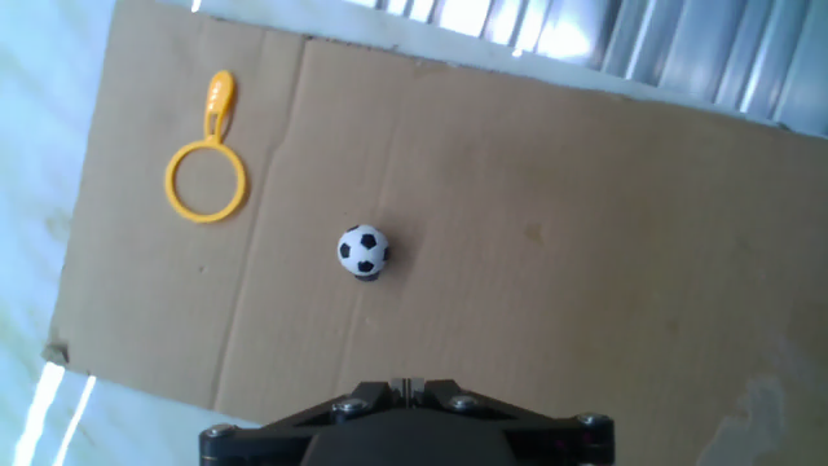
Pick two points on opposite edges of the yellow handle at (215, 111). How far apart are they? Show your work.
Actual size ≈ 5.3 cm
Edge pixels: (208, 141), (226, 70)
Size in the image = sqrt((226 - 208)^2 + (141 - 70)^2) = 73 px
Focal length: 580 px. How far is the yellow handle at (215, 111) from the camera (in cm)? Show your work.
Depth = focal length * actual size / size in the image = 580 * 5.3 / 73 = 42.1 cm
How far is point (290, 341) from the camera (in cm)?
42.7
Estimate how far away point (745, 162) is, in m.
0.392
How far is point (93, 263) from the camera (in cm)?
44.7
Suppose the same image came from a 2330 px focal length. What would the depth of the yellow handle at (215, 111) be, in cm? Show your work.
Depth = focal length * actual size / size in the image = 2330 * 5.3 / 73 = 169.2 cm
